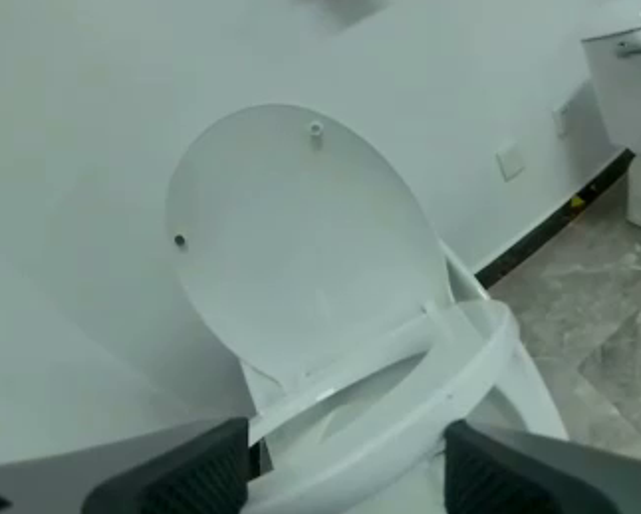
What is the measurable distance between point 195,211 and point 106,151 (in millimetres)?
389

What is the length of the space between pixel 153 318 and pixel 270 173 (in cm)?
60.9

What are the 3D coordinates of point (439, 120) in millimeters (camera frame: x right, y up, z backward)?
(288, 341, -673)

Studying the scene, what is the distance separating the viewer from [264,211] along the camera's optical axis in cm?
40.9

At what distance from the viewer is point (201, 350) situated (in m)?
0.828

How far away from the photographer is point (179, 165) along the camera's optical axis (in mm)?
390

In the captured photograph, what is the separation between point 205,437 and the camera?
71 millimetres

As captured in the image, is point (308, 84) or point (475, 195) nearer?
point (308, 84)

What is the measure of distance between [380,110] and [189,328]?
749 mm

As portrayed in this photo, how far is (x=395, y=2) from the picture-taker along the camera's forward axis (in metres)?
0.549

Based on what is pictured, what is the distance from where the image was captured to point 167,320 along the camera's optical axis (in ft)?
2.535

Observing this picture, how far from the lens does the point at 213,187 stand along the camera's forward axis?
400mm

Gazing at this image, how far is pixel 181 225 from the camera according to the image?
416mm

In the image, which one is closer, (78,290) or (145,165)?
(145,165)

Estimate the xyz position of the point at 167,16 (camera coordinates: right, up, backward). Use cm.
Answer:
(-31.9, 49.6, -49.7)

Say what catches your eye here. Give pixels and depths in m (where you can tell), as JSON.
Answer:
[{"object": "seat", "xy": [413, 382]}, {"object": "lid", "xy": [290, 247], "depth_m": 0.423}]

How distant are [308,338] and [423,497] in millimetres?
343

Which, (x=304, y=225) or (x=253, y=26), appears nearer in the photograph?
(x=304, y=225)
